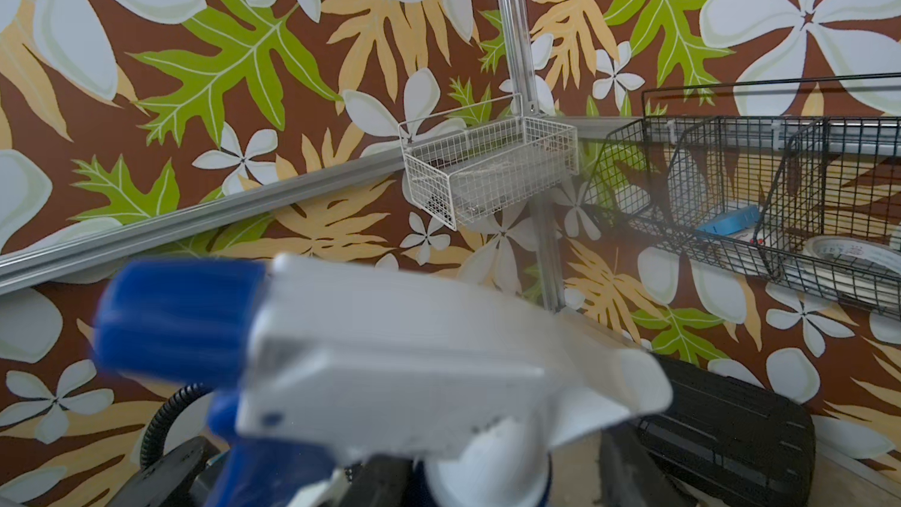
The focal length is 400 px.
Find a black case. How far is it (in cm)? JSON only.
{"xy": [731, 438], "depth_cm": 48.2}
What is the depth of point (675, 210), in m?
0.619
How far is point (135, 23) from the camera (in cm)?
47.4
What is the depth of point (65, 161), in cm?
45.8
